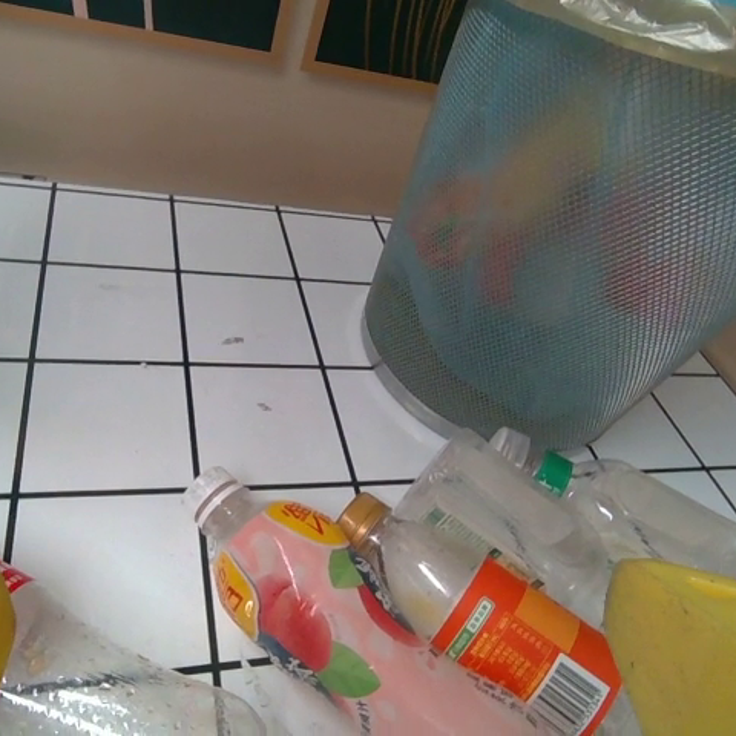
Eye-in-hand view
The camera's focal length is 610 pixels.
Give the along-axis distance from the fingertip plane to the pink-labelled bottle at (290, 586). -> 13.0 centimeters
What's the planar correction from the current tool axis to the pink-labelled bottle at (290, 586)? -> left: 0.3 centimeters; down: 13.1 centimeters
